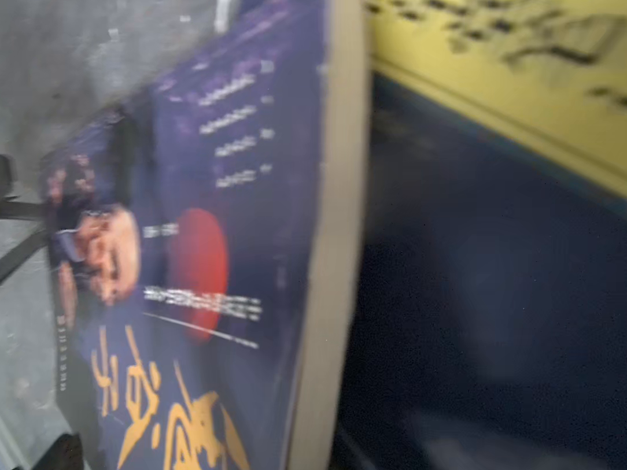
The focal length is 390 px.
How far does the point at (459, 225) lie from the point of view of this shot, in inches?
3.6 inches
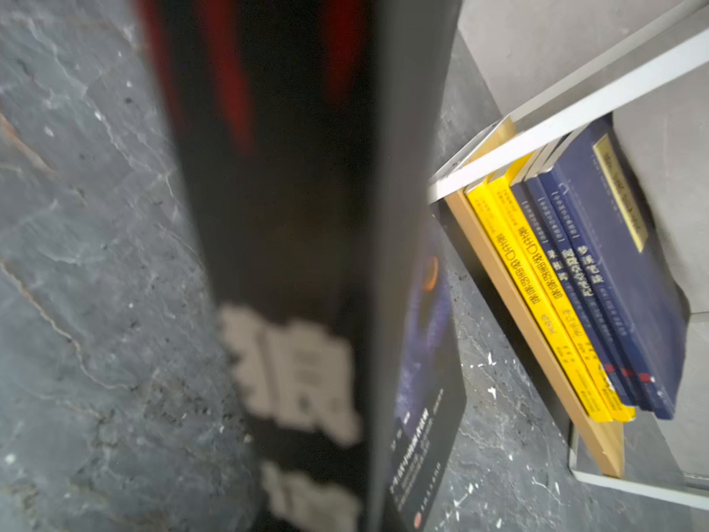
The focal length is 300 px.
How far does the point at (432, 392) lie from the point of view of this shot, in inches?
6.5 inches
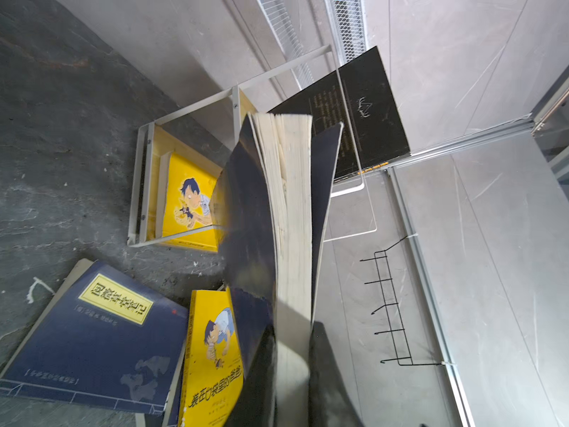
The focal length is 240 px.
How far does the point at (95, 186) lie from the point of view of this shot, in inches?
14.0 inches
